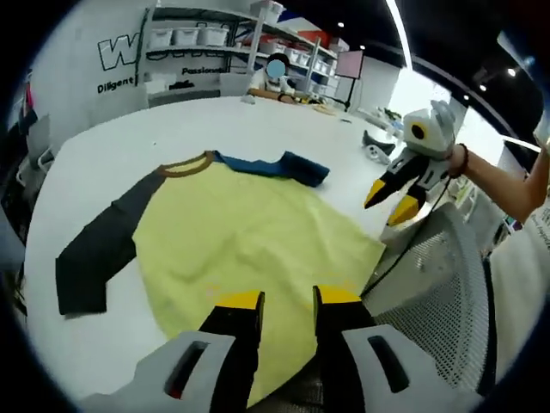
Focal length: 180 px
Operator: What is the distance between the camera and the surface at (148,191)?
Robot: About 0.286 meters.
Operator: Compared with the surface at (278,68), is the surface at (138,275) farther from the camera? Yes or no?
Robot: no
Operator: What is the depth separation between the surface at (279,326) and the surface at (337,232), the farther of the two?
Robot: I'd say 0.136 meters.
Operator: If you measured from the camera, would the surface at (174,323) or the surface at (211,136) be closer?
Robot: The surface at (174,323) is closest.
